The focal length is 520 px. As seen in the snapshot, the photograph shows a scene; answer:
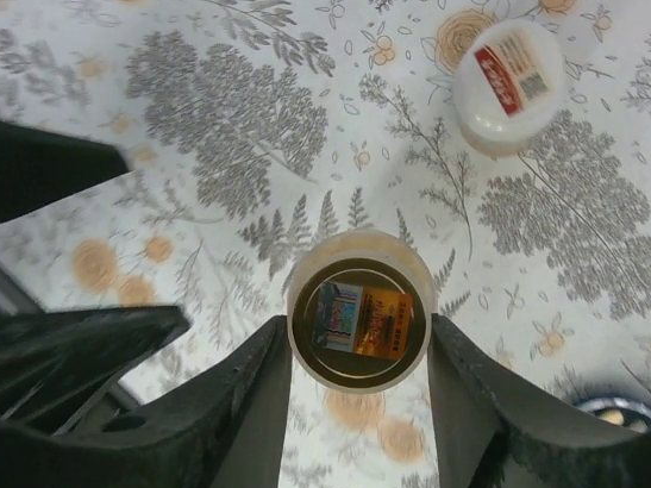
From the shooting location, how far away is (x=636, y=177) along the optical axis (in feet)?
0.939

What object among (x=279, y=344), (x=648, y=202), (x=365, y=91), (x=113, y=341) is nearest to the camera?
(x=279, y=344)

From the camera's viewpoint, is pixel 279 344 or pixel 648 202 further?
pixel 648 202

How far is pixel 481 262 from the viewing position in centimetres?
31.3

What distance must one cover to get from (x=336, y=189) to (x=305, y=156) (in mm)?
30

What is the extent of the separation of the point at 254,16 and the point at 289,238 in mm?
148

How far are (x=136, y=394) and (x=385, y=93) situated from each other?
280 mm

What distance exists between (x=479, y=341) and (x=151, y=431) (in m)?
0.277

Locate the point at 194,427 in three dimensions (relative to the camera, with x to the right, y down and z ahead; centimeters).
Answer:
(-1.8, 2.5, 7.0)

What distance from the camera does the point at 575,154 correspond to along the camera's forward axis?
0.968 ft

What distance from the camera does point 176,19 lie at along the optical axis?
0.363 metres

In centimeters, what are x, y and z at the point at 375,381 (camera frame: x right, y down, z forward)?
(1.3, 3.6, 13.3)

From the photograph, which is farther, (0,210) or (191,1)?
(191,1)

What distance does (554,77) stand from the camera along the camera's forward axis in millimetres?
200

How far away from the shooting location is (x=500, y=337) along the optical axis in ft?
1.023

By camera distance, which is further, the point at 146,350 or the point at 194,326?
the point at 194,326

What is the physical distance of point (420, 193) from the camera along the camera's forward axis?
12.67 inches

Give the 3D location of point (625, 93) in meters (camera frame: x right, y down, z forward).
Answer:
(0.173, -0.087, 0.286)

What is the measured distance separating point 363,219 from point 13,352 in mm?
223

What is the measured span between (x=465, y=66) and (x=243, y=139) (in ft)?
0.600

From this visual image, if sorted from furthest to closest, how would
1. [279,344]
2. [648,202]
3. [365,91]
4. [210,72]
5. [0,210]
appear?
[210,72] > [365,91] > [648,202] > [0,210] > [279,344]

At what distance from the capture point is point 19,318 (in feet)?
0.496

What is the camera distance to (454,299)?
31.9 centimetres
